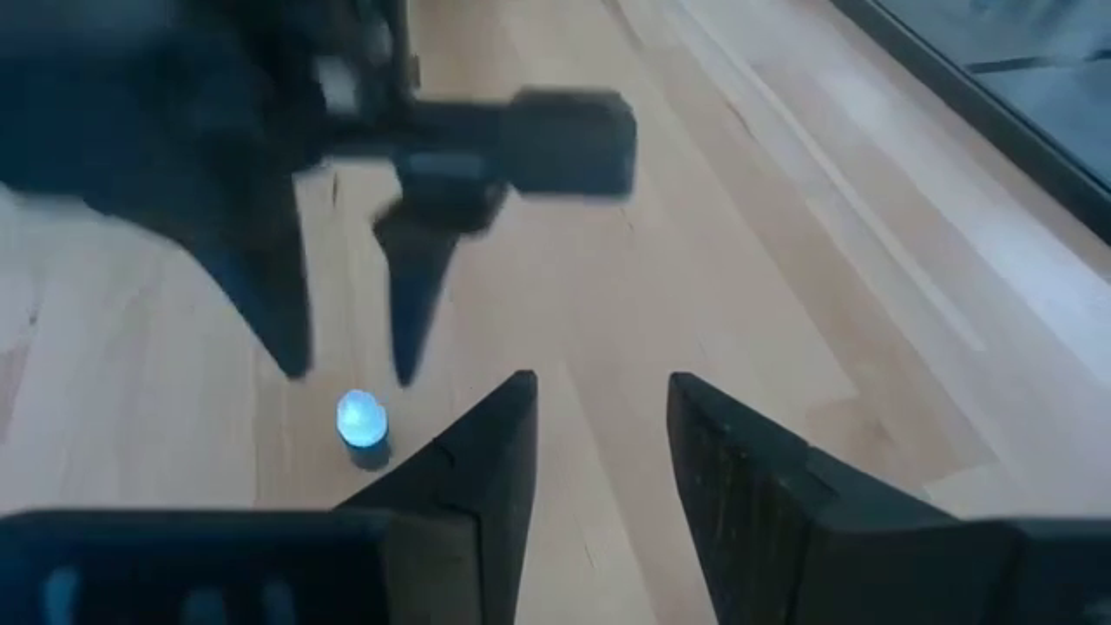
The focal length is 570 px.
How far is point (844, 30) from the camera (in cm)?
52.5
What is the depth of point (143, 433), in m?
0.234
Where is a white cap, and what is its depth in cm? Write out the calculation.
Position in the image: (360, 414)
Edge pixels: (337, 418), (386, 418)
Size in pixels = 386 - 337 = 49 px
True size ≈ 1.9 cm
Distance from the camera = focal length * true size / size in pixels = 570 * 1.9 / 49 = 22.1 cm
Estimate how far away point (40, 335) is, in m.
0.255
